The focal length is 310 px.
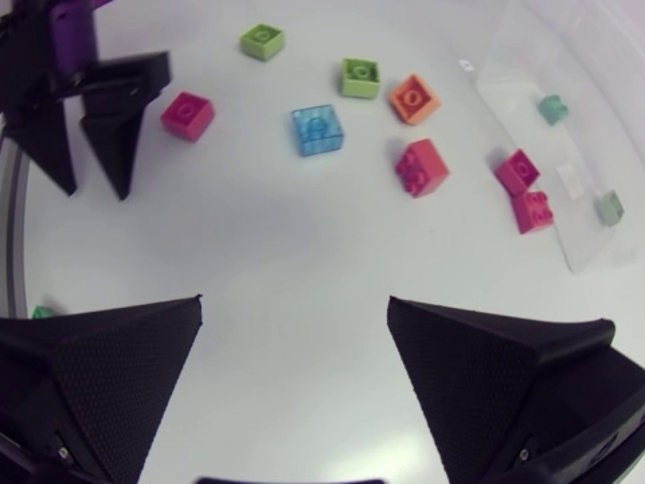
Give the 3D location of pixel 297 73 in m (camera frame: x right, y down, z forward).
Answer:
(-0.021, -0.157, 0.254)

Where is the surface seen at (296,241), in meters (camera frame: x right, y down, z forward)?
(-0.018, 0.000, 0.209)

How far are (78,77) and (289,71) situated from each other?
0.620ft

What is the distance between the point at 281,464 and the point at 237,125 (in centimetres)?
25.9

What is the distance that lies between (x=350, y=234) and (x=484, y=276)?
4.43 inches

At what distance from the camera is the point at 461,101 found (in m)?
0.264

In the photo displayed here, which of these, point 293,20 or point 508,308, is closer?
point 508,308

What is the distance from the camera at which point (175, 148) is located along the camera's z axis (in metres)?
0.222

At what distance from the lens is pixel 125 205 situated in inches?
8.05

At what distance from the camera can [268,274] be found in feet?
0.659

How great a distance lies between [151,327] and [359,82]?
0.774 ft

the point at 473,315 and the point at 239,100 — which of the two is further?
the point at 239,100

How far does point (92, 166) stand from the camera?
21.1cm

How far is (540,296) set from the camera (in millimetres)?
215

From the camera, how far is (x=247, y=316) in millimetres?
192

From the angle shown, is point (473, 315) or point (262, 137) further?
point (262, 137)

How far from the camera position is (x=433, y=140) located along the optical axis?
0.804 feet

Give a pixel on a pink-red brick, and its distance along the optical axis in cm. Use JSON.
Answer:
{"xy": [188, 114], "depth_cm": 20.8}
